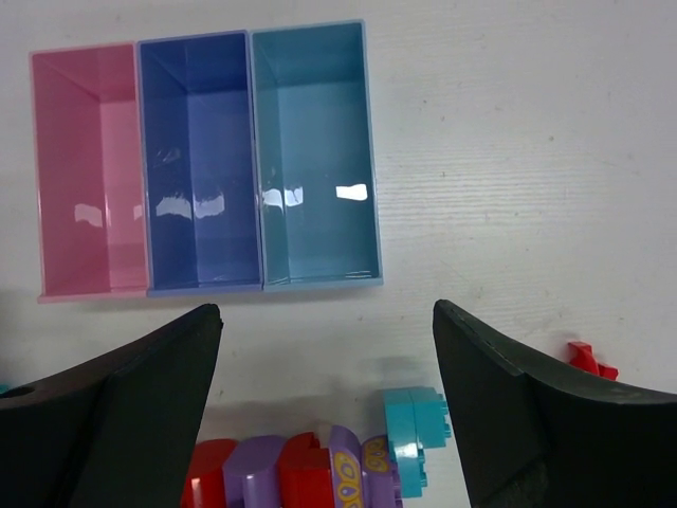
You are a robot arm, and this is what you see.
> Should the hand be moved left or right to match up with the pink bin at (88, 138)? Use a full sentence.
Horizontally, the pink bin is offset from the gripper to the left.
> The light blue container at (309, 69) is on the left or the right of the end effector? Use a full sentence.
The side of the gripper that the light blue container at (309, 69) is on is the left.
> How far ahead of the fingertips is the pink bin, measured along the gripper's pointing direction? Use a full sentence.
Along the gripper's pointing direction, the pink bin lies ahead of the fingertips by 0.198 m.
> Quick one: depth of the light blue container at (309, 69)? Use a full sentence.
The photo places the light blue container at (309, 69) at a depth of 0.310 m.
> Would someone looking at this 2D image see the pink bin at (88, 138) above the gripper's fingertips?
Yes.
